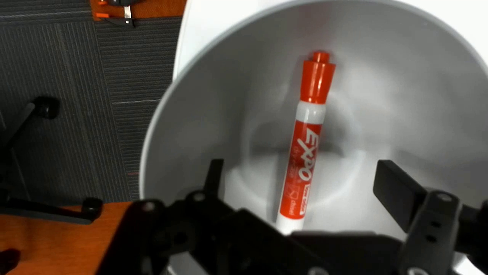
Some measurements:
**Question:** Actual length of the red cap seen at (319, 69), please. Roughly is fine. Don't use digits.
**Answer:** Three centimetres

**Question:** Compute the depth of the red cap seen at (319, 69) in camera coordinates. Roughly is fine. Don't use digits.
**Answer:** Fifteen centimetres

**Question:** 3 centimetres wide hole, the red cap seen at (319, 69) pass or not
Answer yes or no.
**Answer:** Yes

